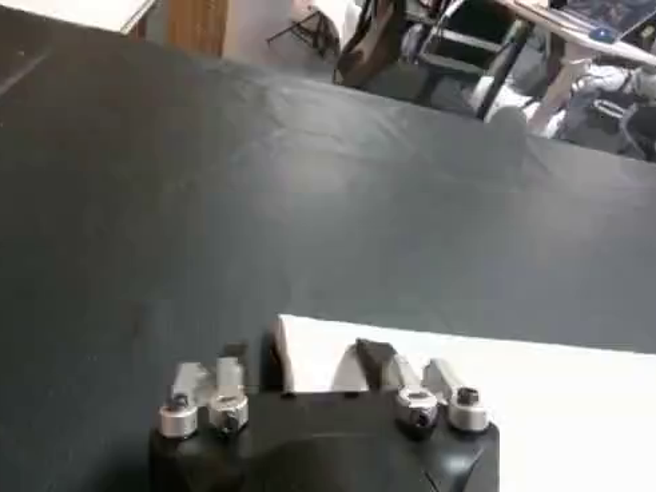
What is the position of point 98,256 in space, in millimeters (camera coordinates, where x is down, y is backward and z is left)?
(6, -251, 137)

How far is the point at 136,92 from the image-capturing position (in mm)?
404

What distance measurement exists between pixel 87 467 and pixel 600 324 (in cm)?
34.2

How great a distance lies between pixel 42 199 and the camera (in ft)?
0.888

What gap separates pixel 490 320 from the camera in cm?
30.9

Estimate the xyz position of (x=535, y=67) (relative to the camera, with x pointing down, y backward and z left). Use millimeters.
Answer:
(-1194, -3069, -1377)

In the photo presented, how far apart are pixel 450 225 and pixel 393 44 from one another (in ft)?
4.505

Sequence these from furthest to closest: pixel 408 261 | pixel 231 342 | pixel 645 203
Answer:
pixel 645 203
pixel 408 261
pixel 231 342

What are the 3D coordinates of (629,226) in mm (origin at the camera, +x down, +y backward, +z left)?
(-20, -472, -304)

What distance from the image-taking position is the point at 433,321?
29.3cm

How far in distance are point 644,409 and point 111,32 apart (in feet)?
1.947

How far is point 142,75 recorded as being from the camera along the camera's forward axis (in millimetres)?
434

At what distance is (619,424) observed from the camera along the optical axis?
0.259 m

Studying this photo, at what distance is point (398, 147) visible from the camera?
0.467 meters

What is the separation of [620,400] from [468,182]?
0.237 m

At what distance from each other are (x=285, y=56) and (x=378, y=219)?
9.994ft

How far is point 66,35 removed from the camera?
0.452m

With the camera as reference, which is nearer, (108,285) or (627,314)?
(108,285)

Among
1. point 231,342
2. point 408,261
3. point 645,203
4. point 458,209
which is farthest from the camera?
point 645,203

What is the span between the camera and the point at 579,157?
22.90 inches

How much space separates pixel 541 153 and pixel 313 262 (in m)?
0.392

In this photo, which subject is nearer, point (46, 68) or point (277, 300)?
point (277, 300)

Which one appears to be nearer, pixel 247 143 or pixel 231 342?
pixel 231 342
